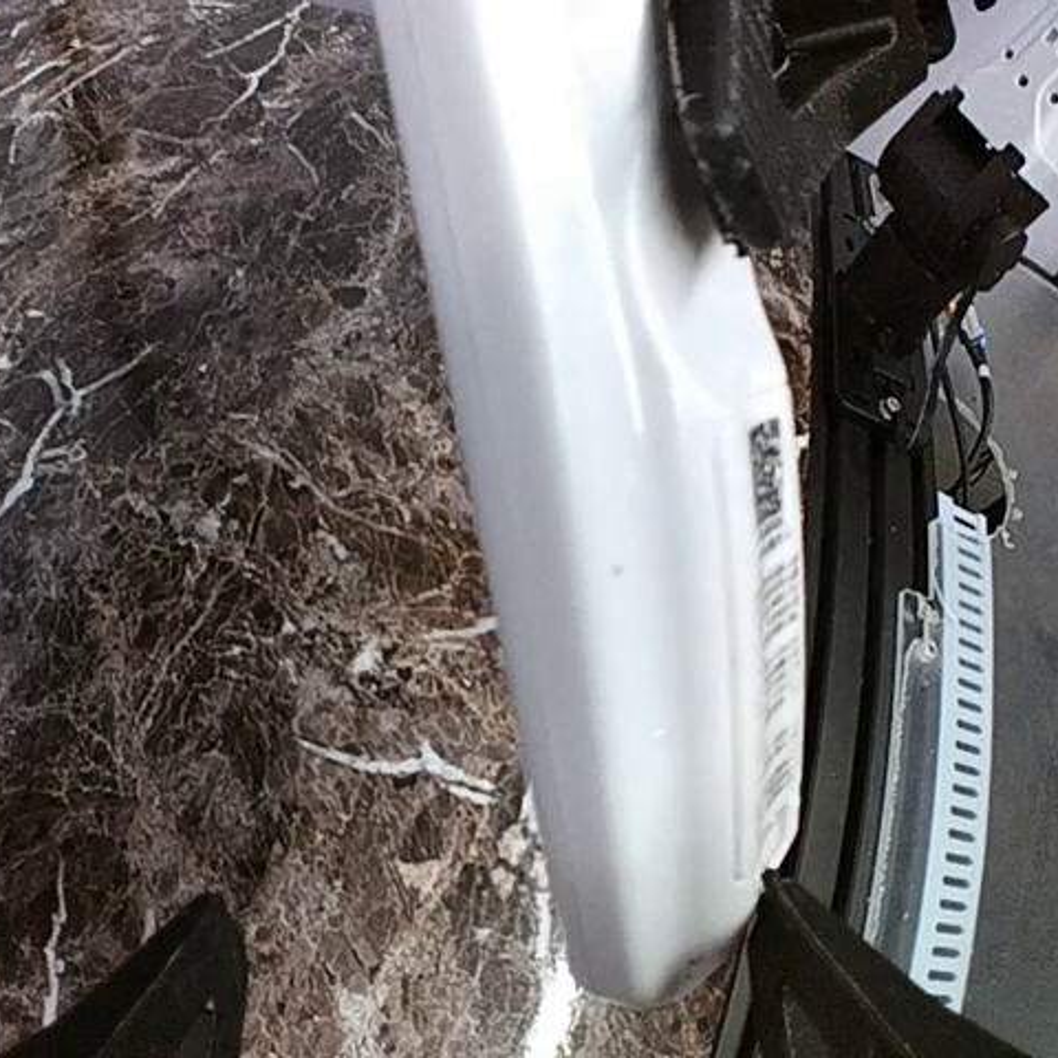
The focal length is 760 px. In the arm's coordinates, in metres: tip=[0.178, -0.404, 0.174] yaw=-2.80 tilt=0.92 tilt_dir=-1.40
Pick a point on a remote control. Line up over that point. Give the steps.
Remote control: at (611, 508)
Going straight down, the gripper lands at: (500, 932)
Offset right in the picture ≈ -0.002 m
Offset up in the picture ≈ 0.035 m
Picture right, in the arm's axes = (cos(yaw), sin(yaw)) = (cos(-2.80), sin(-2.80)) = (-0.942, -0.335)
Picture up, in the arm's axes = (-sin(yaw), cos(yaw)) = (0.335, -0.942)
Move = offset right * picture right + offset up * picture up = -0.002 * (-0.942, -0.335) + 0.035 * (0.335, -0.942) = (0.014, -0.032) m
New position = tip + move = (0.178, -0.404) + (0.014, -0.032) = (0.192, -0.436) m
Distance to move = sqrt(0.014^2 + (-0.032)^2) = 0.035 m
Lined up to begin with (within 0.02 m)? 0.035 >= 0.02, so no
